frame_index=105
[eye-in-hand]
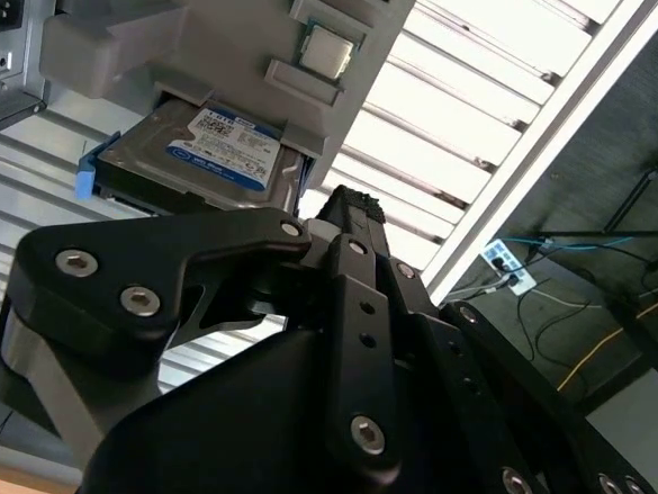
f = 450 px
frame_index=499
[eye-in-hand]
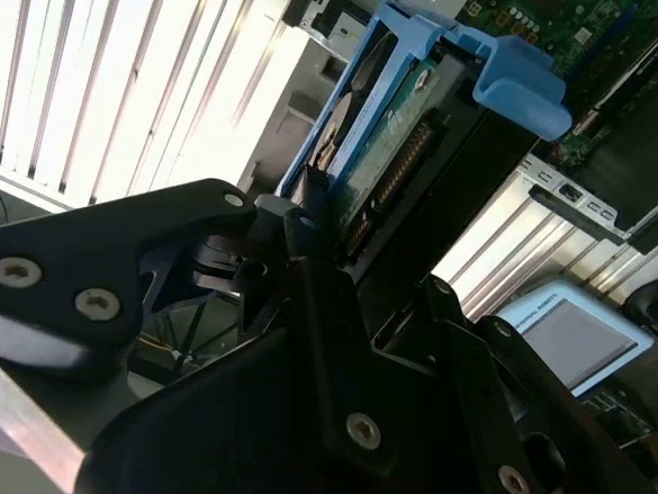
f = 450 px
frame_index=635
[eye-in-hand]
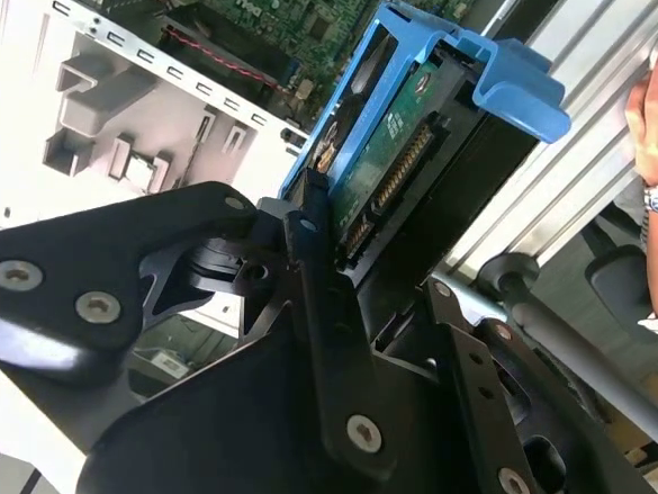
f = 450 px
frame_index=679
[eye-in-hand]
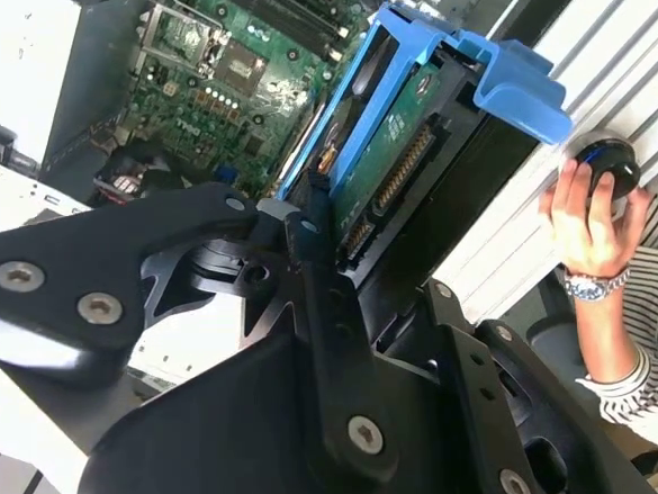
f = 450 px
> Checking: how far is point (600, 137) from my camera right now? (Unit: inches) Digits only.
18.4
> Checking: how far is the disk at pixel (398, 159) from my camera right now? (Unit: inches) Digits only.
4.4
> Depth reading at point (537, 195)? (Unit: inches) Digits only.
20.6
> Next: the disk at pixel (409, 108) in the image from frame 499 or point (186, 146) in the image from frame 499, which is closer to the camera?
disk at pixel (409, 108) in the image from frame 499
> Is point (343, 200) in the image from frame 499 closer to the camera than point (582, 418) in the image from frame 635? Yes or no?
no
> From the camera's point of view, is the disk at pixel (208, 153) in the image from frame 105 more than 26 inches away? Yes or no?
no
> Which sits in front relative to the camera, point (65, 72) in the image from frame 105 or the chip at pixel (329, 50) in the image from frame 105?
point (65, 72) in the image from frame 105
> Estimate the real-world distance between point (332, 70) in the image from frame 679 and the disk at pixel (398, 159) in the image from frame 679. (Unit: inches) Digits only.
14.0
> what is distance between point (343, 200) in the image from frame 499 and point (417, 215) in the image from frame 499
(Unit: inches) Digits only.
1.1
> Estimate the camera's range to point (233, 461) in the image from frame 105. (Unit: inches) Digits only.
2.3
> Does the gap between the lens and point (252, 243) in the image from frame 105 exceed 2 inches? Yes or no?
yes
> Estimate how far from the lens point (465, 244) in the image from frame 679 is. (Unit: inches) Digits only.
22.3
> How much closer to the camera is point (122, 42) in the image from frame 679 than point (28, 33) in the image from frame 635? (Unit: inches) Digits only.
3.2
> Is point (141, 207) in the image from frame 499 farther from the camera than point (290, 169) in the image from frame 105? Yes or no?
no
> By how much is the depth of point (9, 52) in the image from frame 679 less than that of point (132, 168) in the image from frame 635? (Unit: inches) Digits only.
9.0
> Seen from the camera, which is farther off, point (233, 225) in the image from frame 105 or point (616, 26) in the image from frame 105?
point (616, 26) in the image from frame 105
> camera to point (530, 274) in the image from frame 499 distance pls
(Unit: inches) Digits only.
24.5
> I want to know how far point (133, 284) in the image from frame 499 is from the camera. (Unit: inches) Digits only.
2.9
